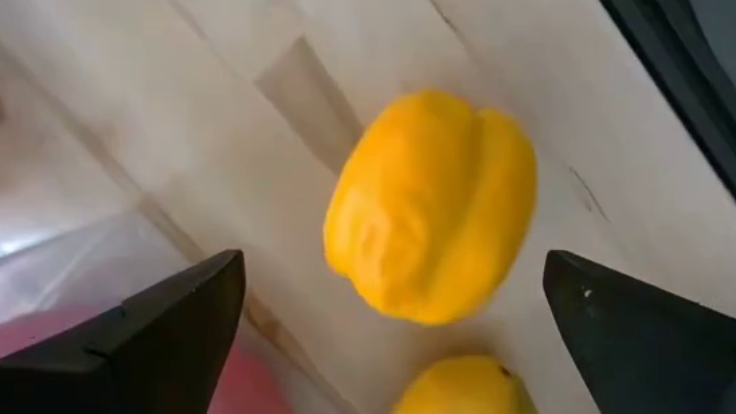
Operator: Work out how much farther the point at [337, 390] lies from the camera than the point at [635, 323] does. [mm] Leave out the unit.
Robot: 174
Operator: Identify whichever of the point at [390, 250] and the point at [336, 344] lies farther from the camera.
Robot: point at [336, 344]
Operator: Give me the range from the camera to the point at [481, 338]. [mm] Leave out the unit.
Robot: 231
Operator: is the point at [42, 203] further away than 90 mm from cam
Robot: Yes
